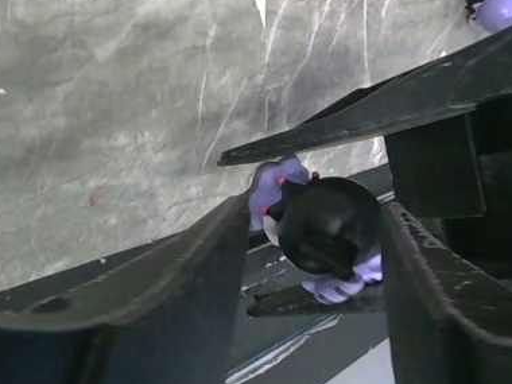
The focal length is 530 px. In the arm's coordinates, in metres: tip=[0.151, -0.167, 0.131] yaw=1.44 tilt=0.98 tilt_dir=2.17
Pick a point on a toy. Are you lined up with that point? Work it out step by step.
Toy: at (495, 7)
Where the gripper would land if lowered vertically: (112, 127)
Error right in the picture ≈ 0.282 m
Error up in the picture ≈ 0.045 m
Picture right, in the arm's axes = (cos(yaw), sin(yaw)) = (cos(1.44), sin(1.44)) = (0.130, 0.991)
Picture up, in the arm's axes = (-sin(yaw), cos(yaw)) = (-0.991, 0.130)
Move = error right * picture right + error up * picture up = 0.282 * (0.130, 0.991) + 0.045 * (-0.991, 0.130) = (-0.008, 0.285) m
Target = tip + move = (0.151, -0.167) + (-0.008, 0.285) = (0.143, 0.118) m
Length of the move = sqrt((-0.008)^2 + 0.285^2) = 0.285 m
Lined up (within 0.02 m)? 0.285 >= 0.02, so no
